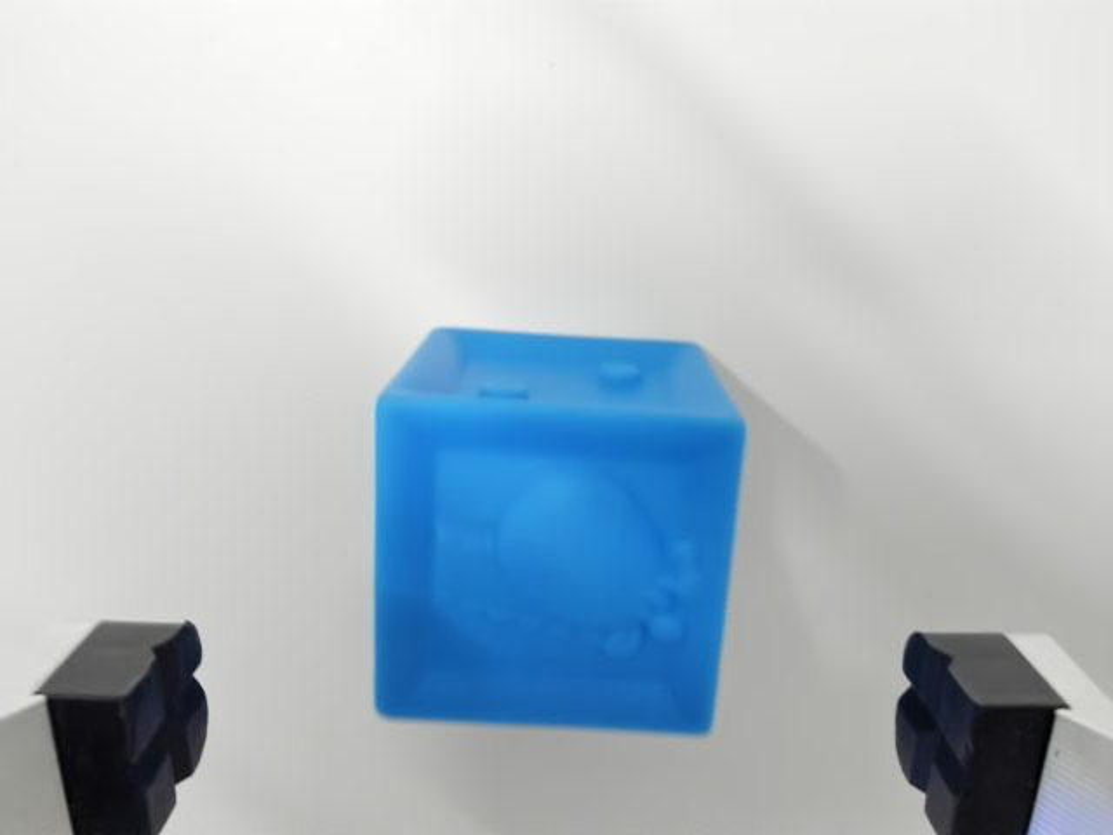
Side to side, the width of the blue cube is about 5 cm.
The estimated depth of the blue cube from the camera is 13 cm.
